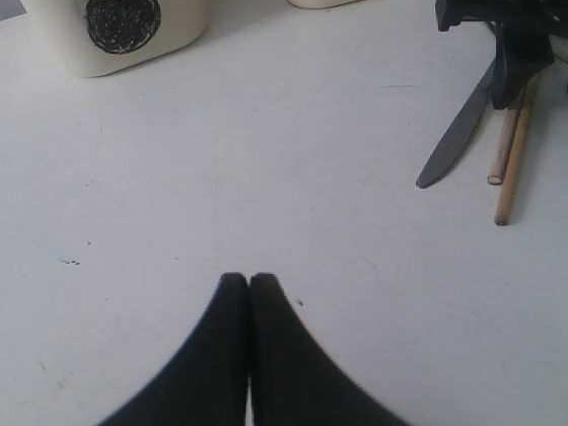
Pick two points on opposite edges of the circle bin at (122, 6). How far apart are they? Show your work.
Real size ≈ 15.8 cm
Edges: (31, 16), (206, 16)
Size in pixels = 206 - 31 = 175 px
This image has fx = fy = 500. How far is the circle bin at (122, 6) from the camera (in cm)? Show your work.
Distance from the camera = focal length * real size / size in pixels = 500 * 15.8 / 175 = 45.1 cm
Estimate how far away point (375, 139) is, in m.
0.350
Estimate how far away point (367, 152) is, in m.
0.342
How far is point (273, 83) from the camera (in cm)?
42.5
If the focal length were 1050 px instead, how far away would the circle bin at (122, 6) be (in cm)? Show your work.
Distance from the camera = focal length * real size / size in pixels = 1050 * 15.8 / 175 = 94.8 cm
